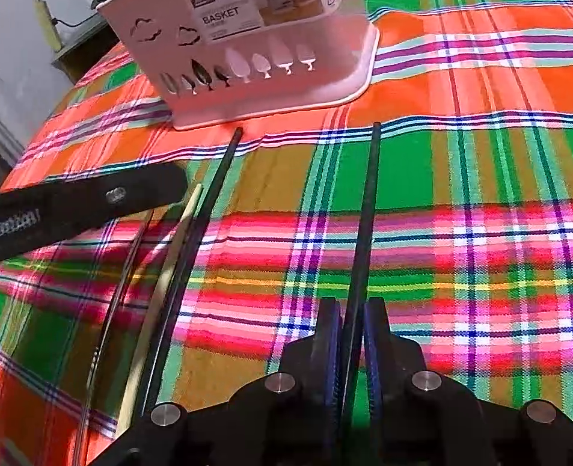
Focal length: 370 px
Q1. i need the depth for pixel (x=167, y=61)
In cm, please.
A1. 20.8 cm

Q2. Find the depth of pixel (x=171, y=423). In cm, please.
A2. 6.8 cm

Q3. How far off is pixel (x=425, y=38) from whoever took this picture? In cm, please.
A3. 20.4 cm

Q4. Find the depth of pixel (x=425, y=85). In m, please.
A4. 0.178 m

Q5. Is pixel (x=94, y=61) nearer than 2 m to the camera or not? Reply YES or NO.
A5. YES

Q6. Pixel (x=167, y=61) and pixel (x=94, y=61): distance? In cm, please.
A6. 151.5 cm

